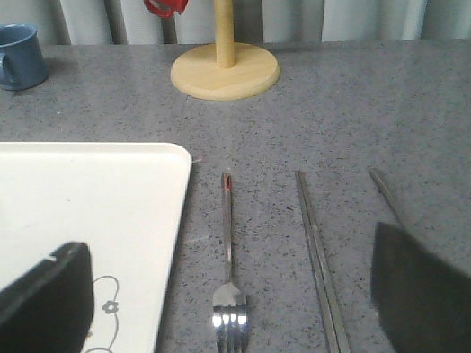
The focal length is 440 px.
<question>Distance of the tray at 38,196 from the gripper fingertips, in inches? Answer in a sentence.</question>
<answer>From the fingertips, the distance to the tray at 38,196 comes to 14.2 in.</answer>
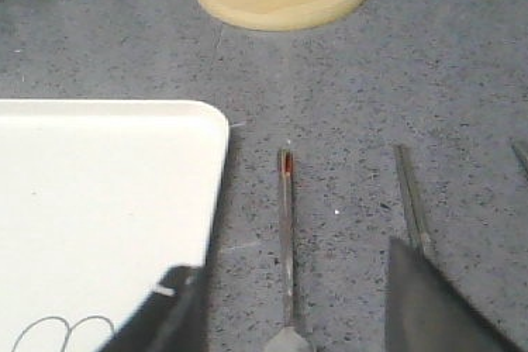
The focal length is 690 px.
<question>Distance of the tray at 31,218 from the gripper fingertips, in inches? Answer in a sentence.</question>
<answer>From the fingertips, the distance to the tray at 31,218 comes to 12.6 in.</answer>
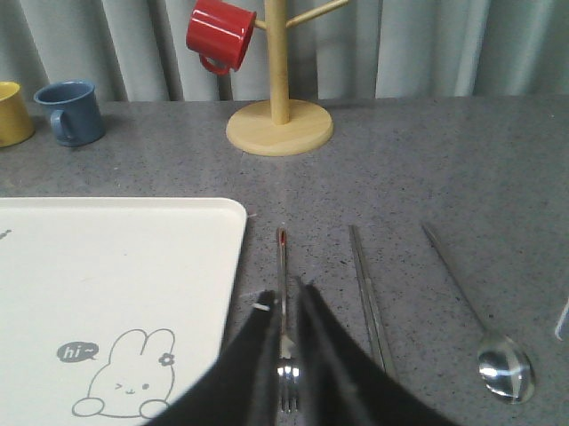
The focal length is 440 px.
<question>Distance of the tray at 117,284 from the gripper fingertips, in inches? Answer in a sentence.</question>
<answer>From the fingertips, the distance to the tray at 117,284 comes to 12.4 in.</answer>
